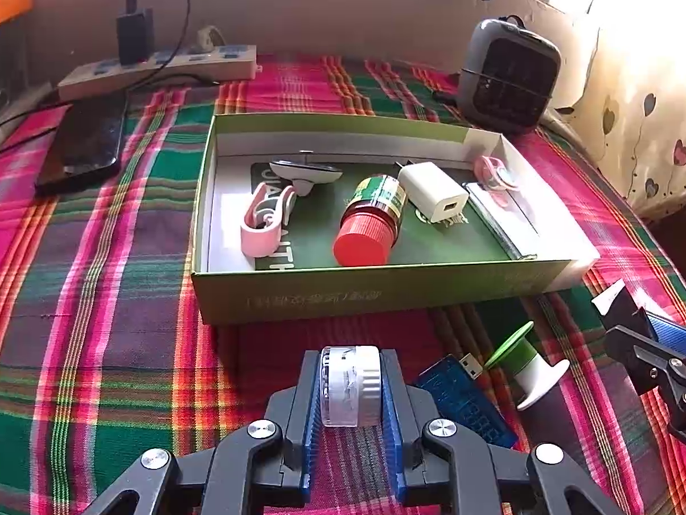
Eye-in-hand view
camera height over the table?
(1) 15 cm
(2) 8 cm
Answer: 1
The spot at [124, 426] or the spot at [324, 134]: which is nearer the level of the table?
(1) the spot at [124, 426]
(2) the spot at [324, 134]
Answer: 1
